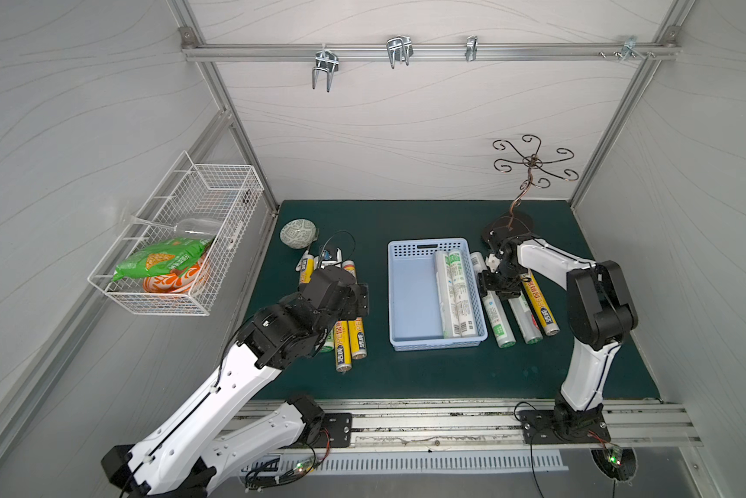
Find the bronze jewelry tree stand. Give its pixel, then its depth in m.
(510, 227), 1.129 m
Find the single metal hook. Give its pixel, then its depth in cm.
(470, 52), 79.5 cm
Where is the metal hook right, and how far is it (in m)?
(629, 47), 0.782 m
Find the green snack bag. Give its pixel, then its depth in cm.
(171, 255), 55.5 cm
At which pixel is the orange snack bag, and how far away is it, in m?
(178, 281), 0.634 m
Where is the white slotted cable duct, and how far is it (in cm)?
(317, 462), 70.0 cm
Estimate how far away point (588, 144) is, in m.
1.084
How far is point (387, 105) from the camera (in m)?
0.960
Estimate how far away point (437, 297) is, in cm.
95.1
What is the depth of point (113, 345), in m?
0.589
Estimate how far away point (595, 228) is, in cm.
116.5
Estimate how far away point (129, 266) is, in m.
0.534
